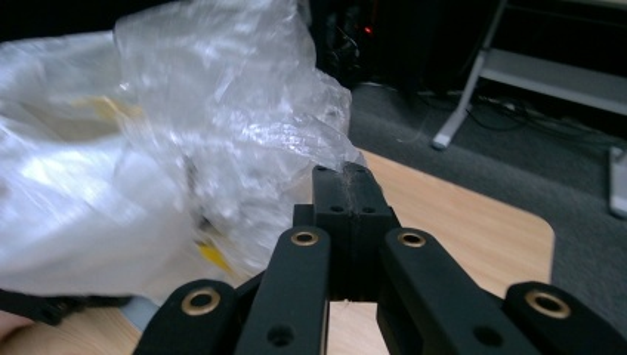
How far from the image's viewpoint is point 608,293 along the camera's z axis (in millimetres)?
1044

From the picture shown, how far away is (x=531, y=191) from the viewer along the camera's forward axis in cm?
137.2

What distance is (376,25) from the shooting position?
5.920ft

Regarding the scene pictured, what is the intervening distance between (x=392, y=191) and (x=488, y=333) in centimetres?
44.8

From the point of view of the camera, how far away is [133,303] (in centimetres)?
34.6

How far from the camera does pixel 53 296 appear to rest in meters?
0.288

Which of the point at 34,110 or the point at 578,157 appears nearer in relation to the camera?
the point at 34,110

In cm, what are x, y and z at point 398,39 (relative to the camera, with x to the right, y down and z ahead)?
(44.0, -71.0, 164.7)

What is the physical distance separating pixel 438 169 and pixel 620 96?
31.45 inches

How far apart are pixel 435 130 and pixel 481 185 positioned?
41.2 centimetres

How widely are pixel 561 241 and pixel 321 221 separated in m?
1.461

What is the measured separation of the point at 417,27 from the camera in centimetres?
148.5

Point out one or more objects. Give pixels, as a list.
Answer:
- wrapper (235, 111)

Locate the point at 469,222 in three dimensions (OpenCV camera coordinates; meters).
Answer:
(0.217, 0.063, 0.444)

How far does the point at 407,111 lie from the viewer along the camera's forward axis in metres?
1.811

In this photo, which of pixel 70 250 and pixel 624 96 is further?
pixel 624 96

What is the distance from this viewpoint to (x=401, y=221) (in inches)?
17.49

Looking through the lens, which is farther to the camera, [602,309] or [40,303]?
[602,309]
